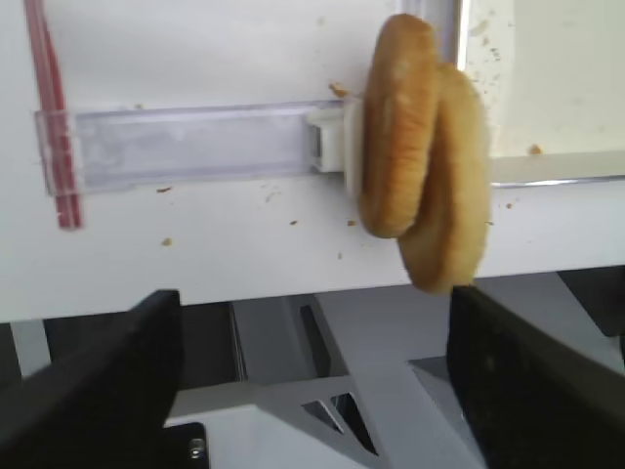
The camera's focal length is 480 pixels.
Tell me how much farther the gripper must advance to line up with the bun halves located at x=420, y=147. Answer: 4.9 cm
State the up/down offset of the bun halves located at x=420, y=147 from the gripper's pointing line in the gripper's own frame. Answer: 3.3 cm up
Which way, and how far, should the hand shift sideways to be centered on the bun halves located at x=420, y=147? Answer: 3.4 cm to the right
